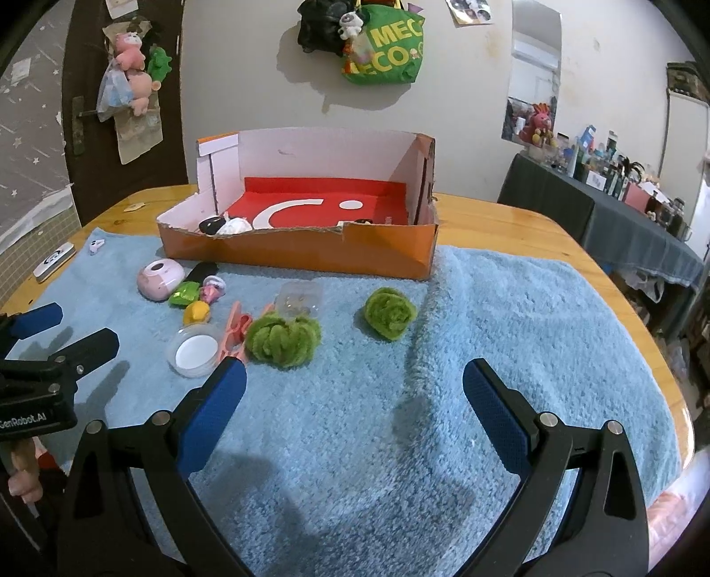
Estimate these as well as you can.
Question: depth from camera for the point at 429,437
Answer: ~12.3 cm.

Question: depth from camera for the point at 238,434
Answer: ~12.0 cm.

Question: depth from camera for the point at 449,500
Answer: ~9.4 cm.

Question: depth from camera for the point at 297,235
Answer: ~20.4 cm.

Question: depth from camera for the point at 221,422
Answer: ~7.9 cm.

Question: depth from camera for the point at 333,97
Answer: ~107.6 cm.

